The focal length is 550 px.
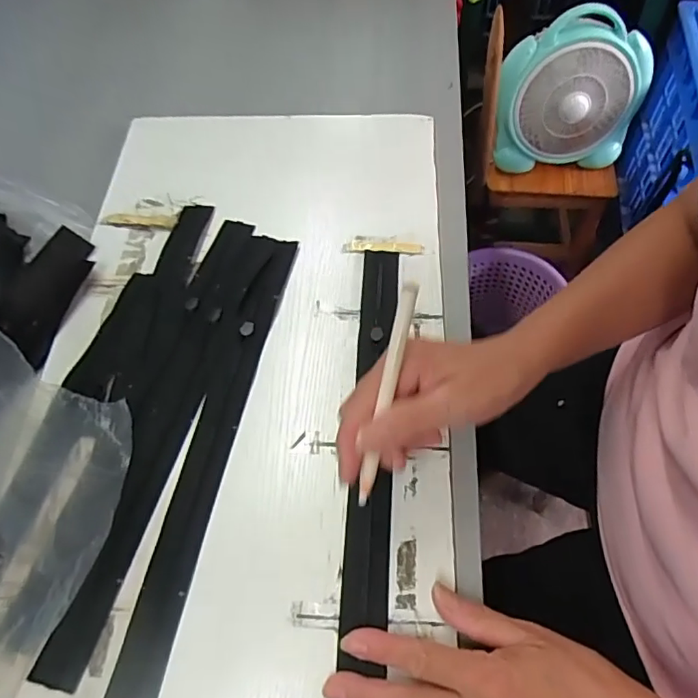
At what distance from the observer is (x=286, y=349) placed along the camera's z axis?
17.20 inches

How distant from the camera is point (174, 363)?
43.9cm

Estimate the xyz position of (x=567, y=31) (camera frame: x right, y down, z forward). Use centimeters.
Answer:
(31.5, -45.6, 76.0)

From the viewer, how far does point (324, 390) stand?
1.379ft

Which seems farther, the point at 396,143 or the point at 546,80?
the point at 546,80

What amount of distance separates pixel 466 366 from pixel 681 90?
0.855 m

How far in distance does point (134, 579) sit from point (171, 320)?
0.195 m

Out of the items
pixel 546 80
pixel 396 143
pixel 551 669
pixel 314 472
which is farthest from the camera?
pixel 546 80

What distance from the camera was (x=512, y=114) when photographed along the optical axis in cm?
85.0

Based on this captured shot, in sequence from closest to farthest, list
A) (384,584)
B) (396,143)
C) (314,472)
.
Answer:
(384,584)
(314,472)
(396,143)

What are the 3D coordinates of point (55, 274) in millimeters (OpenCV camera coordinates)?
(-249, -64, 487)

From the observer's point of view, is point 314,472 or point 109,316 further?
point 109,316

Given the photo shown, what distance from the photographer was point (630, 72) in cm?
80.5

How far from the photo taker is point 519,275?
107.1 cm

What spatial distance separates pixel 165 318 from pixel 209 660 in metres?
0.254

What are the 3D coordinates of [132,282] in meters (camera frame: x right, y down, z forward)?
(-0.185, -0.058, 0.485)

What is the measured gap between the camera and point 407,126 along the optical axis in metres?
0.568

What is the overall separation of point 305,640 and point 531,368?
0.221 meters

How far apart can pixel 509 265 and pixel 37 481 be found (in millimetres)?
917

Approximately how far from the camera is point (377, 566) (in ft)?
1.181

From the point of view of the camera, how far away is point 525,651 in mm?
300

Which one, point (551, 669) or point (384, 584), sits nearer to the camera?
point (551, 669)

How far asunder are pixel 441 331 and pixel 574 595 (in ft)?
0.897
